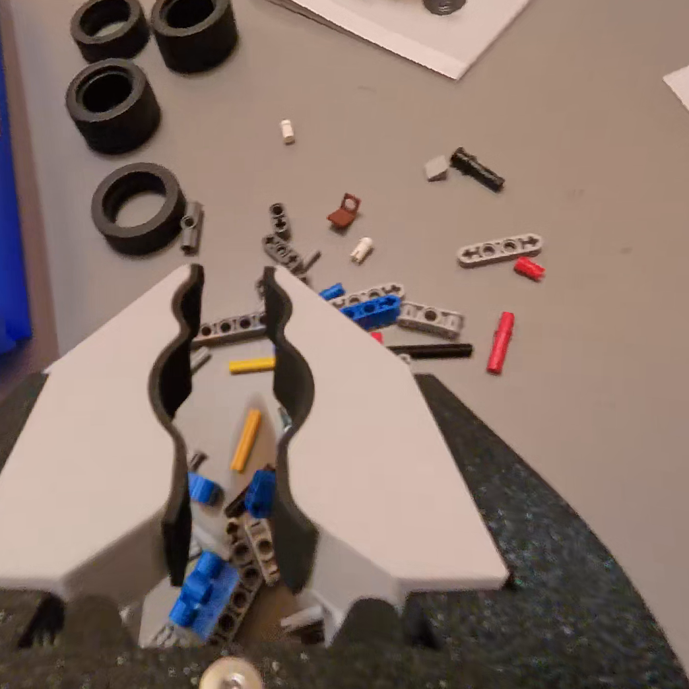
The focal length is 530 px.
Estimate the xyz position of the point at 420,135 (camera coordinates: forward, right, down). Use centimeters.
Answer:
(25.0, 3.1, -9.5)

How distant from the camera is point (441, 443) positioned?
0.088 m

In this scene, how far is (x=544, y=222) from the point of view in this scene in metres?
0.233

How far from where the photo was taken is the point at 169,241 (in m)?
0.230

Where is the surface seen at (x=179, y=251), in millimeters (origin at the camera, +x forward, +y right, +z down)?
(229, -76, -43)

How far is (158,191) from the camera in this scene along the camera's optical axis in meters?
0.241

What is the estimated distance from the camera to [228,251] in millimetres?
229

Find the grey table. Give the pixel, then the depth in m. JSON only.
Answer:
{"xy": [630, 449], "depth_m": 0.201}

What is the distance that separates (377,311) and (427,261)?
0.114 ft

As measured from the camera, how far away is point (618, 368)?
0.211 metres

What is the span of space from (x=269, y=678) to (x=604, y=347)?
0.626ft

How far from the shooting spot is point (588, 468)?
19.8 cm

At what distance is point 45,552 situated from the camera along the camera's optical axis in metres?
0.061

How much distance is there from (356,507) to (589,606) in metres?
0.028
